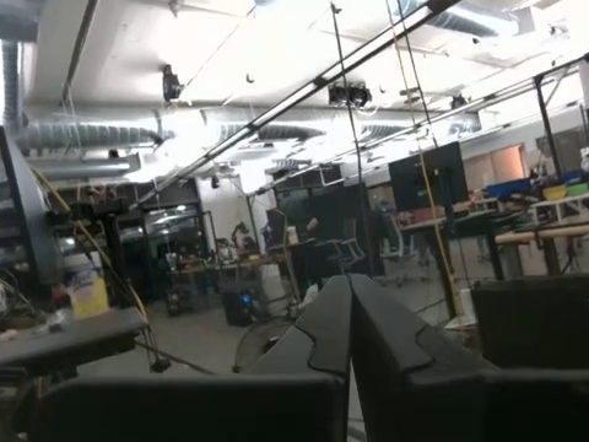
Query: Looking at this photo, what's the depth of pixel (450, 74)?
Result: 4.95 metres
Query: How far apart, point to point, are pixel (450, 74) and pixel (131, 63)?
Result: 3.74 metres
Query: In this image, which is closer: pixel (74, 42) or pixel (246, 174)?
Result: Pixel (74, 42)
